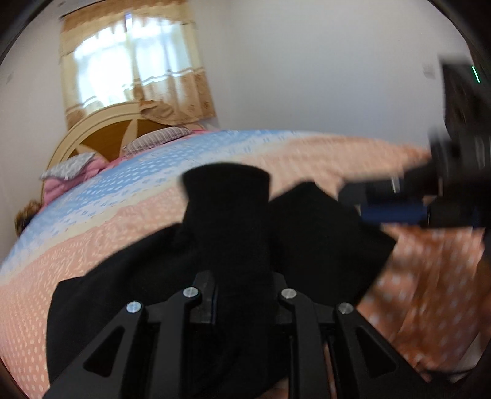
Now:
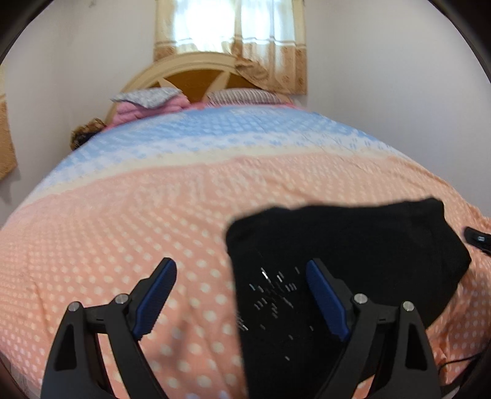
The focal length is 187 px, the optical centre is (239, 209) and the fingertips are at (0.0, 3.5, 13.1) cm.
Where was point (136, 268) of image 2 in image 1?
[43, 330]
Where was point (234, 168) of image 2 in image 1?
[114, 223]
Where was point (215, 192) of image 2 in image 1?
[92, 253]
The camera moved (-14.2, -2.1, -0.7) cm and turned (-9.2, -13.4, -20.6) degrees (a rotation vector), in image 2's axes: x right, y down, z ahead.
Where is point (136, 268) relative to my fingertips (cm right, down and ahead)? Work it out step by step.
In image 1: (43, 330)
Lens distortion: too large to triangulate
Depth by eye ≈ 17.0 cm
Right of the camera ≈ -11.0 cm
Down from the camera ≈ 6.2 cm
Offset = (right, down, depth) - fingertips = (-11.0, 6.2, 17.0) - (0.0, 3.5, 13.1) = (-11.0, 2.7, 3.9) cm
Between the fingers? no
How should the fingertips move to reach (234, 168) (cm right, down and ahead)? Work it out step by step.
In image 1: (114, 223)
Lens distortion: too large to triangulate
Depth by eye ≈ 34.6 cm
Right of the camera ≈ -1.1 cm
Down from the camera ≈ -7.7 cm
Offset = (right, down, depth) - fingertips = (-1.1, -7.7, 34.6) - (0.0, 3.5, 13.1) = (-1.1, -11.2, 21.5) cm
Between the fingers? no
